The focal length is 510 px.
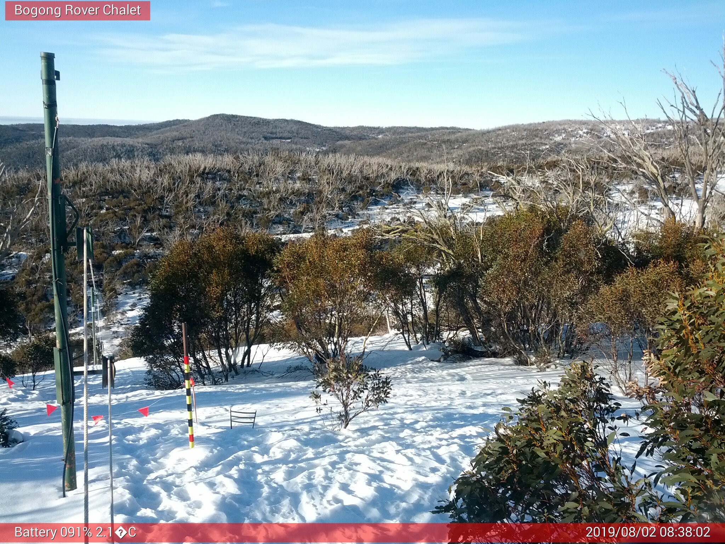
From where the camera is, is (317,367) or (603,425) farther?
(317,367)

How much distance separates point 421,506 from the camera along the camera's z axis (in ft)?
16.1

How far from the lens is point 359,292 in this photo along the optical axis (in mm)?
14555

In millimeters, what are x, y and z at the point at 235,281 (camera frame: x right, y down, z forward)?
(-4041, 310, 16109)

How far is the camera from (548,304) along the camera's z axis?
1394cm

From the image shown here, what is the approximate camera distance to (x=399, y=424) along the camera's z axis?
7.90 meters

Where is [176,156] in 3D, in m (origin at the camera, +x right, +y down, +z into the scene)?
(-22.86, -14.27, 62.28)

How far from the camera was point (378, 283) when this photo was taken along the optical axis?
49.1 feet

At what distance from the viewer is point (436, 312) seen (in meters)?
18.3

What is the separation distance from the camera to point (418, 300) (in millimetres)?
19281

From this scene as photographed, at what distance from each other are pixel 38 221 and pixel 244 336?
68.4 ft

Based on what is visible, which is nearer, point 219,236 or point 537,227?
point 537,227

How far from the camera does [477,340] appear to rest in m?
16.9

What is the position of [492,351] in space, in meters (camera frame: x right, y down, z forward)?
(4.24, 2.60, 16.50)

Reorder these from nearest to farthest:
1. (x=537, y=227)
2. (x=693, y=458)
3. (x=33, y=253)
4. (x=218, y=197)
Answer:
1. (x=693, y=458)
2. (x=537, y=227)
3. (x=33, y=253)
4. (x=218, y=197)

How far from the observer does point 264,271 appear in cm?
1717

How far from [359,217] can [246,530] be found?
38374 millimetres

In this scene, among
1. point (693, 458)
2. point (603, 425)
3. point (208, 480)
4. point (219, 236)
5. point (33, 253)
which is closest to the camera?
point (693, 458)

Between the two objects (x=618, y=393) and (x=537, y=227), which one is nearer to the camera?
(x=618, y=393)

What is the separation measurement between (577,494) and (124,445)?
5.72 m

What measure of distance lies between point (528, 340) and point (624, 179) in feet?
101

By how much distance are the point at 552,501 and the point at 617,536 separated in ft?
1.63

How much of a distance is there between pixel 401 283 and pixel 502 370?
4.10 m
